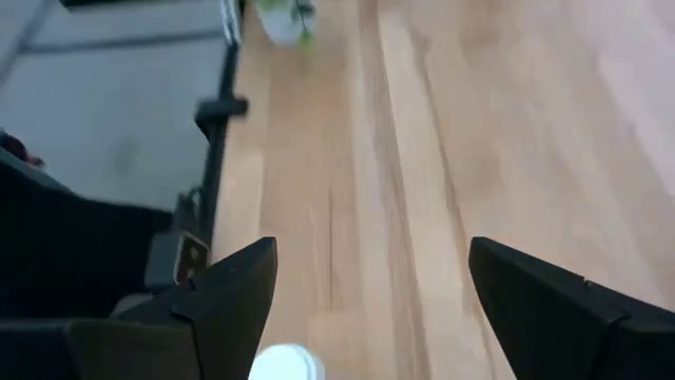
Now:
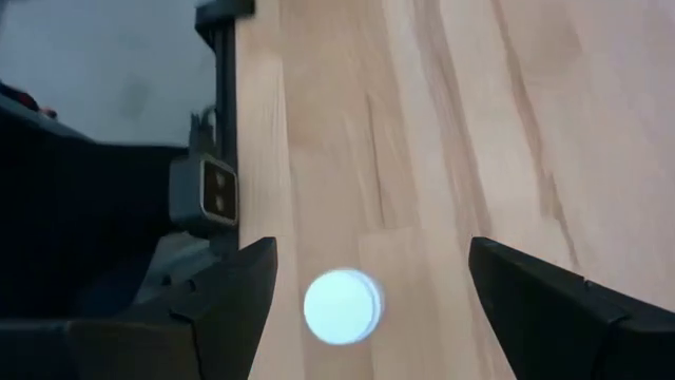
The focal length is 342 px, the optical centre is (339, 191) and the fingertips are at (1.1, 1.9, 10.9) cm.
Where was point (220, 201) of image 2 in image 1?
[191, 272]
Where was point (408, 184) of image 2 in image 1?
[356, 273]
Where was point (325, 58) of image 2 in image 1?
[300, 158]
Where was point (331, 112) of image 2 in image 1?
[299, 203]
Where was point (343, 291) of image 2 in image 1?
[287, 364]
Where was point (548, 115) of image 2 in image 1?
[474, 226]
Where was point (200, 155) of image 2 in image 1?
[182, 231]
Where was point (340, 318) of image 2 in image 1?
out of view
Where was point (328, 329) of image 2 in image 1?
out of view
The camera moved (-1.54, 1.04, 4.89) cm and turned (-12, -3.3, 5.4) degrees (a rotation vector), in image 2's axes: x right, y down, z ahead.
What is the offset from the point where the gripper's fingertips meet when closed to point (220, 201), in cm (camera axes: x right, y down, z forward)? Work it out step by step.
Match in image 1: (191, 272)
Lens distortion: small
With the camera's turn undone = (191, 272) rotated by (12, 3.3, -5.4) degrees = (222, 210)
Shift in y = 210 - 201 = 9 px, too small to triangulate
Depth by eye ≈ 24.1 cm
Right of the camera = (x - centre x) · depth / focal length = (220 - 339) · 24.1 / 342 = -8.4 cm
Down from the camera = (y - centre y) · depth / focal length = (201 - 191) · 24.1 / 342 = 0.7 cm
Offset = (right, down, depth) - fingertips = (-8.4, 0.7, 24.1) - (1.1, 1.9, 10.9) = (-9.5, -1.2, 13.2) cm
Would the fingertips close on that exact spot? no
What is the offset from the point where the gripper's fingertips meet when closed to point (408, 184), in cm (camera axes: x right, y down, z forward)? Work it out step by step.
Match in image 1: (356, 273)
Lens distortion: small
With the camera's turn undone = (356, 273) rotated by (12, 3.3, -5.4) degrees = (379, 197)
Shift in x = 379 - 408 = -29 px
Pixels from centre = 379 - 339 = 40 px
Depth = (focal length · move right - pixels from centre · move ahead) / shift = (342 · (-1.54) - 40 · 4.89) / (-29) = (-526.68 - 195.6) / (-29) = -722.28 / (-29) = 24.9 cm
Right of the camera = (x - centre x) · depth / focal length = (408 - 339) · 24.9 / 342 = 5.0 cm
Down from the camera = (y - centre y) · depth / focal length = (184 - 191) · 24.9 / 342 = -0.5 cm
Offset = (right, down, depth) - fingertips = (5.0, -0.5, 24.9) - (1.1, 1.9, 10.9) = (3.9, -2.4, 14.0) cm
Would the fingertips close on that exact spot? no
